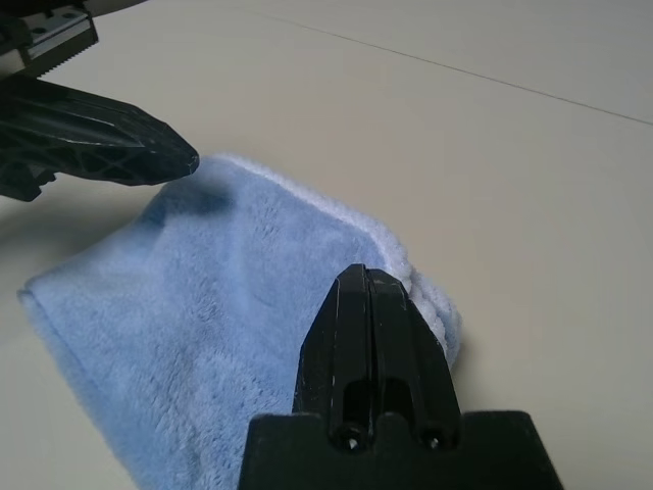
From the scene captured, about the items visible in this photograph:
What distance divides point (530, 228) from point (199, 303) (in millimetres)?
182

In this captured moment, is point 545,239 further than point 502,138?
No

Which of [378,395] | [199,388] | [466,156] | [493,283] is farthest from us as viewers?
[466,156]

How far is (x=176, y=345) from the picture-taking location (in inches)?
6.20

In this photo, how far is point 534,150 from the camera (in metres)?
0.280

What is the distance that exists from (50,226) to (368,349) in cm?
25.8

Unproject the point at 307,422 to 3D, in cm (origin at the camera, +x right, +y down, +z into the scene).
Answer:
(-0.2, 2.9, 6.6)

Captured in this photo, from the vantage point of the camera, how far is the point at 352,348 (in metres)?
0.085

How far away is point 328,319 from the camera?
96 mm

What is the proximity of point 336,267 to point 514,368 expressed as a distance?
0.087 meters

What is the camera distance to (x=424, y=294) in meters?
0.154

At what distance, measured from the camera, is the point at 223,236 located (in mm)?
182

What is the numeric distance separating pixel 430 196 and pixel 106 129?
0.179 metres

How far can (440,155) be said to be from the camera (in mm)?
282

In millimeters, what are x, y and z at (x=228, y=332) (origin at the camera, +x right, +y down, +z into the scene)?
(-38, 35, 162)

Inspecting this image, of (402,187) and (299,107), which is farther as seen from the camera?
(299,107)

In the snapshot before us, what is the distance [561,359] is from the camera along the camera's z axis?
17.0 cm

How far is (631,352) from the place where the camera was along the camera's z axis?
0.170m

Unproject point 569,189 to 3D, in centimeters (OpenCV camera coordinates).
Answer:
(15.4, -3.5, 24.8)

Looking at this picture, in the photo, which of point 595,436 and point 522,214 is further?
point 522,214

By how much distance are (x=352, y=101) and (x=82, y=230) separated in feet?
0.763

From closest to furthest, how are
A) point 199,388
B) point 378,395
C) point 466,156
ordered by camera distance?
point 378,395 → point 199,388 → point 466,156

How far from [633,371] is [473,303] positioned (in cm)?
6.7
